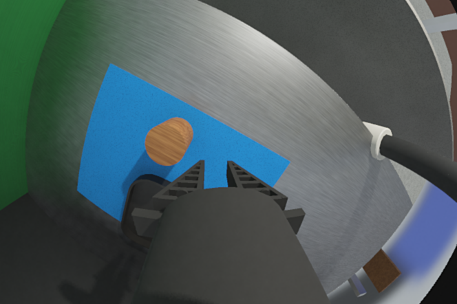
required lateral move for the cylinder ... Left.
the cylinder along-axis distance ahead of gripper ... 97 mm.
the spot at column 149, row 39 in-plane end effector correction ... 121 mm to the left, 171 mm up.
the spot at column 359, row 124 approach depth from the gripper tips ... 161 mm.
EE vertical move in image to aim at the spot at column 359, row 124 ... Up.
